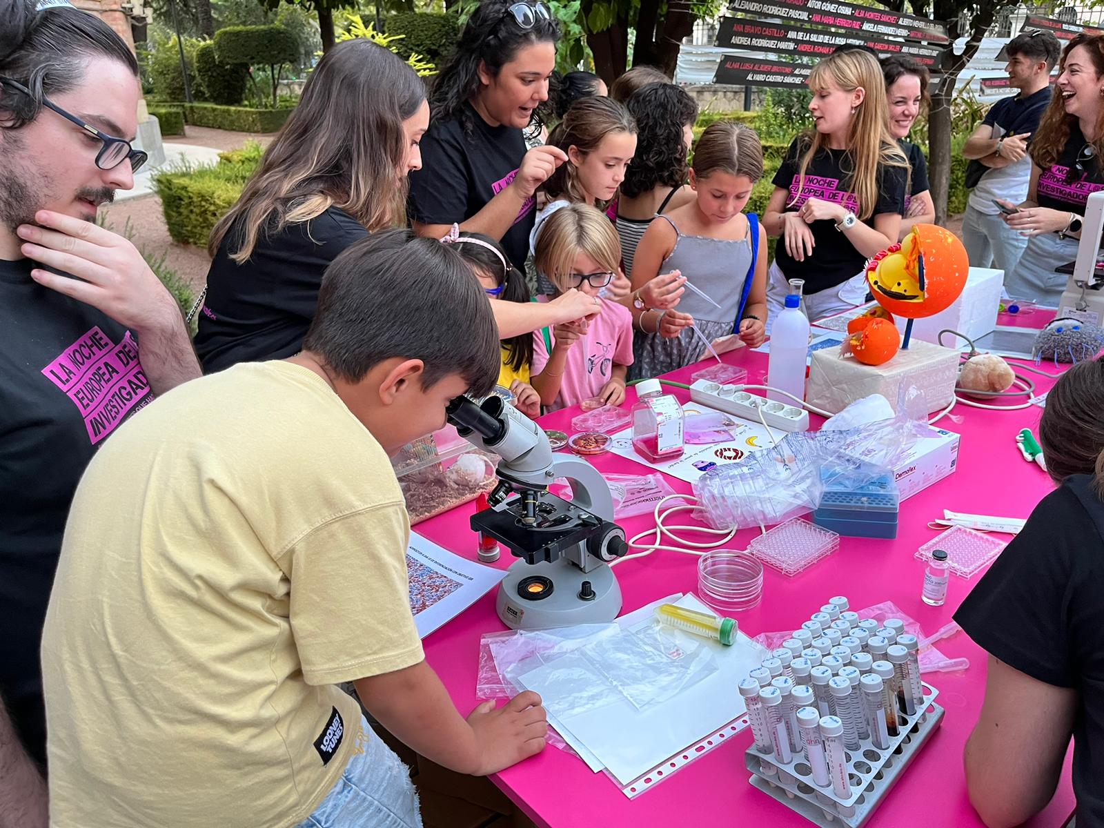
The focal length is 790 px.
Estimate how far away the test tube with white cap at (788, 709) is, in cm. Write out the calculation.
Edges: (777, 676), (800, 752)
Actual span ≈ 10.6 cm
Apparent span = √((800 - 777)² + (752 - 676)²) = 79 px
Depth = focal length · actual span / apparent span = 790 · 10.6 / 79 = 106.0 cm
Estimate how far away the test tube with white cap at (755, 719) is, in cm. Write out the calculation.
Edges: (746, 677), (769, 754)
Actual span ≈ 10.9 cm
Apparent span = √((769 - 746)² + (754 - 677)²) = 80 px
Depth = focal length · actual span / apparent span = 790 · 10.9 / 80 = 107.6 cm
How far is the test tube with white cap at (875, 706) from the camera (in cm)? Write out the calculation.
Edges: (870, 673), (878, 749)
Actual span ≈ 10.6 cm
Apparent span = √((878 - 870)² + (749 - 673)²) = 76 px
Depth = focal length · actual span / apparent span = 790 · 10.6 / 76 = 110.2 cm
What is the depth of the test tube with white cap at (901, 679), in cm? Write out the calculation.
Edges: (896, 644), (906, 714)
Actual span ≈ 10.3 cm
Apparent span = √((906 - 896)² + (714 - 644)²) = 71 px
Depth = focal length · actual span / apparent span = 790 · 10.3 / 71 = 114.6 cm
